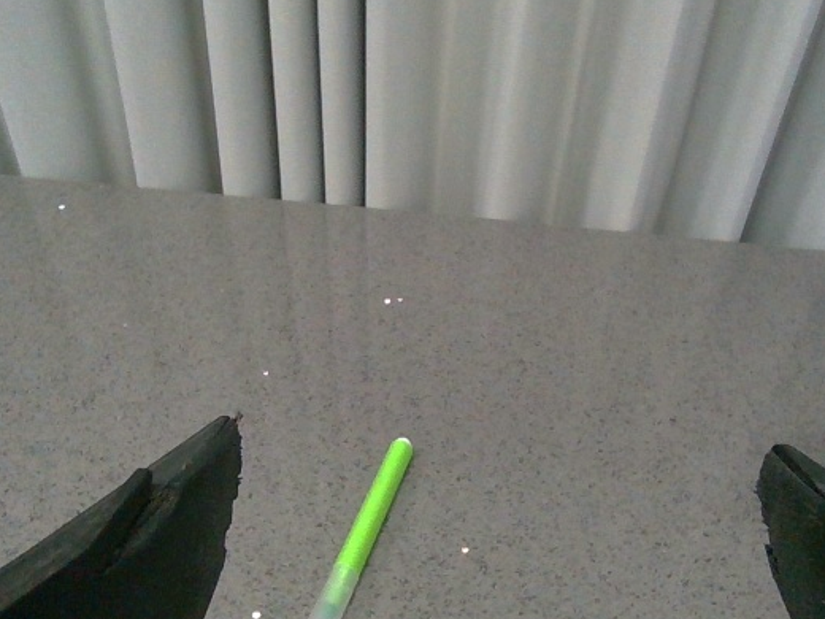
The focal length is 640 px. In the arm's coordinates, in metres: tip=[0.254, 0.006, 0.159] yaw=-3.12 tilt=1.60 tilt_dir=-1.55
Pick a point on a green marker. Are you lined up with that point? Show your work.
Green marker: at (351, 561)
Spot straight below the gripper: below the image
Error right in the image ~ -0.050 m
Error up in the image ~ 0.154 m
Image right, in the arm's axes = (cos(yaw), sin(yaw)) = (cos(-3.12), sin(-3.12)) = (-1.000, -0.022)
Image up, in the arm's axes = (-sin(yaw), cos(yaw)) = (0.022, -1.000)
Move = error right * image right + error up * image up = -0.050 * (-1.000, -0.022) + 0.154 * (0.022, -1.000) = (0.053, -0.153) m
Goal = tip + move = (0.254, 0.006) + (0.053, -0.153) = (0.307, -0.147) m
Distance to move = sqrt(0.053**2 + (-0.153)**2) = 0.162 m
Lined up (within 0.02 m)? 0.162 >= 0.02, so no
